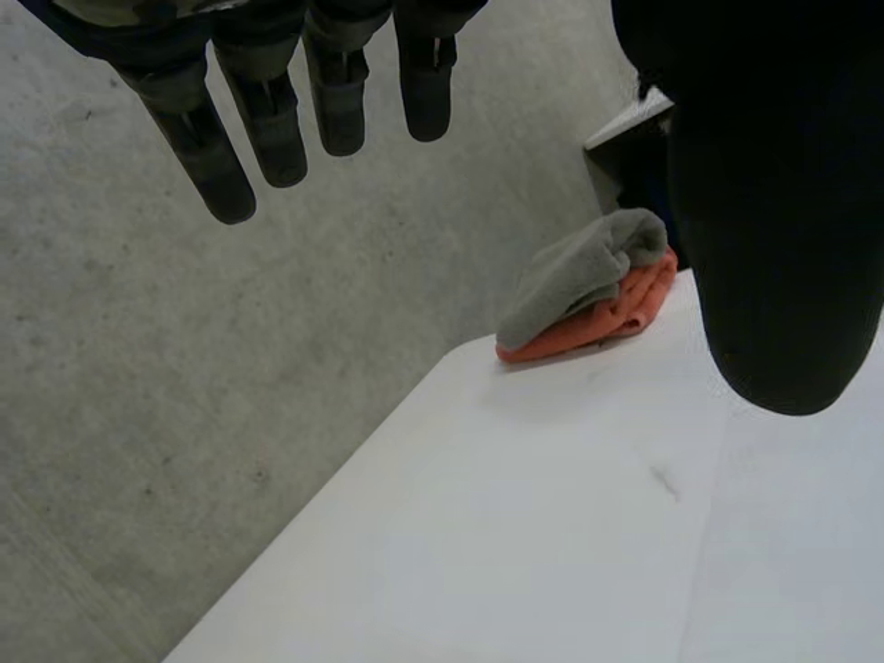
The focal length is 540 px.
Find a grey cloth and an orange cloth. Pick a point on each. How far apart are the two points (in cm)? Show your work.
Grey cloth: pixel (575, 272), depth: about 61.5 cm
Orange cloth: pixel (625, 316), depth: about 62.0 cm
Gap across the image: about 7.7 cm
Depth gap = 62.0 - 61.5 = 0.5 cm
Total distance = sqrt(gap across the image^2 + depth gap^2) = sqrt(7.7^2 + 0.5^2) = 7.7 cm
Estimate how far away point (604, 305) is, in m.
0.623
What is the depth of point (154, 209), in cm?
69.1
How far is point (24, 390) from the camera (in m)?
0.551
